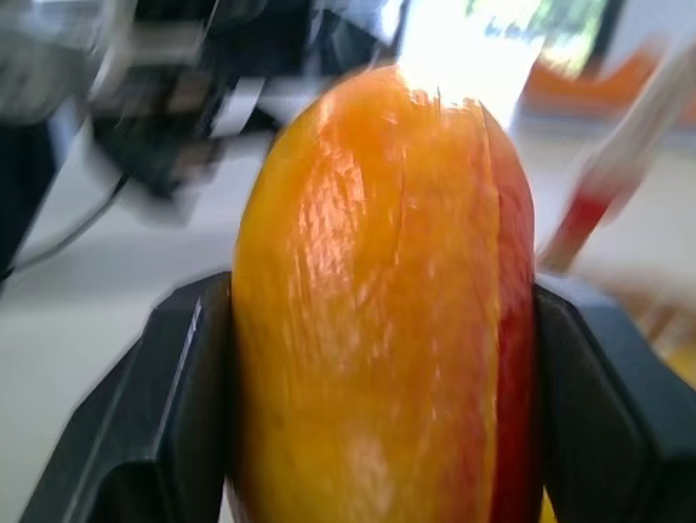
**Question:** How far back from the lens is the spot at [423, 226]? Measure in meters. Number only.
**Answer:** 0.072

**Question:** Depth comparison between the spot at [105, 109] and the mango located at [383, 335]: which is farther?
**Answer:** spot at [105, 109]

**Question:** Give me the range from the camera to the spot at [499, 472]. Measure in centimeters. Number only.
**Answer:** 6.6

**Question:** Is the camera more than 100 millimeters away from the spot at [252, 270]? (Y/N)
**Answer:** N

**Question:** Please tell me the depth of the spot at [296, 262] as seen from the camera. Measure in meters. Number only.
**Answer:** 0.073

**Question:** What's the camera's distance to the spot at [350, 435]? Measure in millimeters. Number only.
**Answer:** 65

